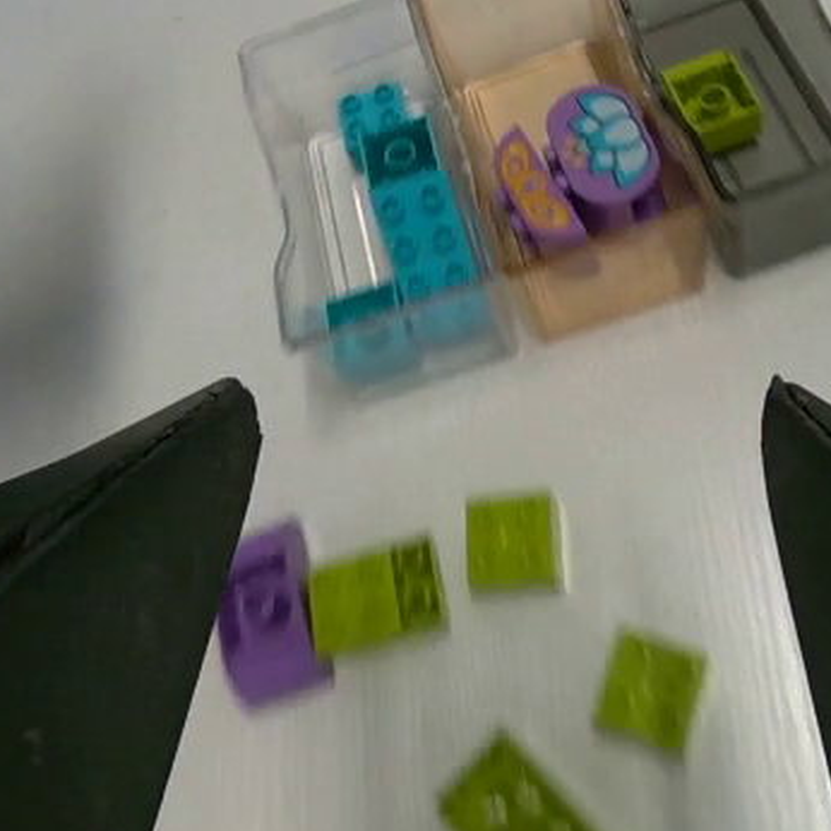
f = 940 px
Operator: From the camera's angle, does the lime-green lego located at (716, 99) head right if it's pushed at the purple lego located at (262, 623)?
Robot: No.
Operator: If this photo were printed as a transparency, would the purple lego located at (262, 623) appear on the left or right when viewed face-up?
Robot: Left.
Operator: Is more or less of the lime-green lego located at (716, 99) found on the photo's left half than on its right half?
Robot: Less.
